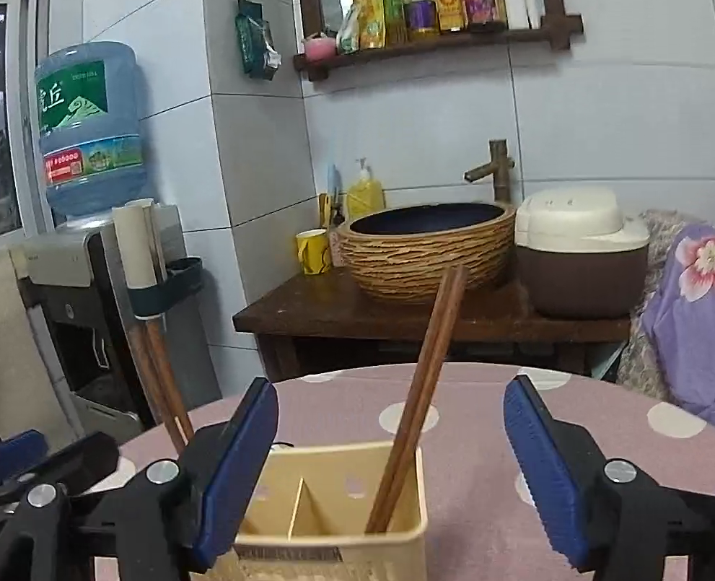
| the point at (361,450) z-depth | 24 centimetres. |
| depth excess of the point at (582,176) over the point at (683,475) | 68 centimetres. |
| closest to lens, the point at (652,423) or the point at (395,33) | The point at (652,423). |
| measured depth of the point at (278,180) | 110 centimetres. |
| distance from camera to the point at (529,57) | 93 centimetres. |
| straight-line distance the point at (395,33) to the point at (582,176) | 59 centimetres. |
